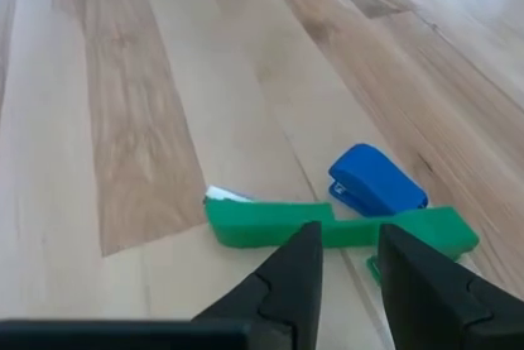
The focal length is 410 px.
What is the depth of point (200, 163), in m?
0.192
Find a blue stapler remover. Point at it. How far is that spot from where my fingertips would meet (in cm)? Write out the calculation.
Where the fingertips would meet: pixel (353, 238), depth ≈ 10.9 cm
Blue stapler remover: pixel (371, 186), depth ≈ 15.9 cm
Ahead = object depth - fingertip depth = 15.9 - 10.9 = 5.0 cm
Right of the fingertips ≈ 1.2 cm
Down from the fingertips ≈ -1.2 cm
Straight-line distance = sqrt(ahead^2 + right^2 + down^2) = sqrt(5.0^2 + 1.2^2 + (-1.2)^2) = 5.3 cm
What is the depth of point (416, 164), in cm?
19.1
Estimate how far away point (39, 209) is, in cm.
17.6
